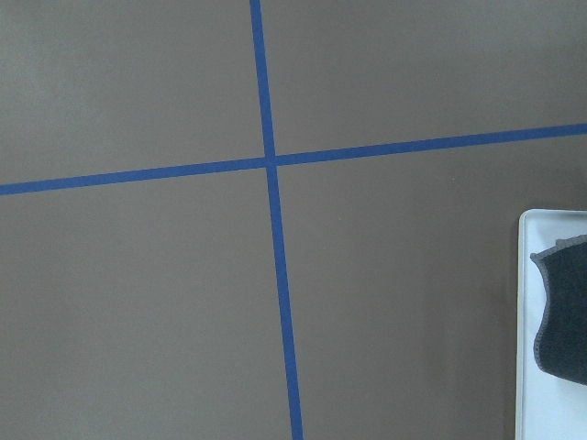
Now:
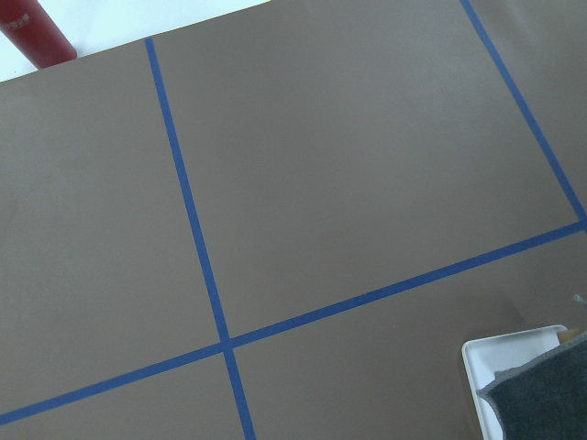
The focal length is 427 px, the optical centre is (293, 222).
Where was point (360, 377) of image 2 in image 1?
[405, 222]
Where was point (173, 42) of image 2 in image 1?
out of view
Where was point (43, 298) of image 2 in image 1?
[82, 73]
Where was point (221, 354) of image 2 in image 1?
[264, 168]
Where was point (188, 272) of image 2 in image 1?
[242, 76]
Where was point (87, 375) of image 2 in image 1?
[121, 162]
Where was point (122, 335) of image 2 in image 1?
[162, 129]
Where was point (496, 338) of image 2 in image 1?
[560, 213]
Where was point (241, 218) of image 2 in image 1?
[311, 28]
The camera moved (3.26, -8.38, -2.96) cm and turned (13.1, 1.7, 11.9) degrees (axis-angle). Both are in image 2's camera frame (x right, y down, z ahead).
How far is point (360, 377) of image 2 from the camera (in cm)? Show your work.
Same point in image 1: (405, 222)
Lens distortion: small
Without the rotation = (405, 222) rotated by (-13.1, -1.7, -11.9) degrees = (402, 298)
Shift in y = 298 − 377 = -79 px
Pixels from centre = 298 − 222 = 76 px
Depth = (focal length × move down − pixels from centre × move ahead) / shift = (427 × (-8.38) − 76 × (-2.96)) / (-79) = (-3578.26 − (-224.96)) / (-79) = -3353.3 / (-79) = 42.4 cm
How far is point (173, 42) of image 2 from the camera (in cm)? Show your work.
Same point in image 1: out of view, so can't triangulate
Estimated depth ≈ 54.2 cm
